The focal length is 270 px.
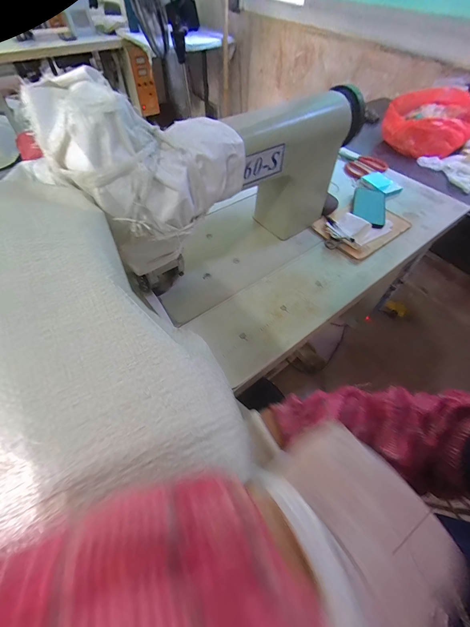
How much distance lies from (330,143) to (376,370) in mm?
964

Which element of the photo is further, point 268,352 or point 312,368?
point 312,368

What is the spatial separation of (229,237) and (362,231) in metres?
0.300

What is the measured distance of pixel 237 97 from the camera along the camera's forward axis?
1893 millimetres

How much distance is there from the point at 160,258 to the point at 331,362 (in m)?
1.033

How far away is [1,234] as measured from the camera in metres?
0.210

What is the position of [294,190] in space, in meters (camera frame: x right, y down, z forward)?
(0.129, -0.265, 0.585)

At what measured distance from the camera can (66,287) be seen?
0.188 metres

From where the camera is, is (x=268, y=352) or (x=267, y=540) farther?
(x=268, y=352)

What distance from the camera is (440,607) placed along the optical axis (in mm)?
158

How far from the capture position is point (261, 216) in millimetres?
626

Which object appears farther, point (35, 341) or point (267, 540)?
point (35, 341)

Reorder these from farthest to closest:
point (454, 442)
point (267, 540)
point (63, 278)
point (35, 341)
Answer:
point (454, 442), point (63, 278), point (35, 341), point (267, 540)

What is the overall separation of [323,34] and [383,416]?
5.765 feet

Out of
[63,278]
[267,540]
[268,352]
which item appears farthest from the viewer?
[268,352]

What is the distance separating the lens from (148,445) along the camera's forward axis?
0.144 meters

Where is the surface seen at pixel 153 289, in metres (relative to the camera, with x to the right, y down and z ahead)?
(-0.156, -0.046, 0.522)

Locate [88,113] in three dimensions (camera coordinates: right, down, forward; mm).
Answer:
(-152, -208, 282)

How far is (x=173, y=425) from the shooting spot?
15.5 cm

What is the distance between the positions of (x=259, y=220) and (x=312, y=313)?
0.275 meters

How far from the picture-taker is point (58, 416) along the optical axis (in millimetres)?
140

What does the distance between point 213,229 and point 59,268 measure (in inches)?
18.54

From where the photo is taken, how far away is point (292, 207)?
0.600 m
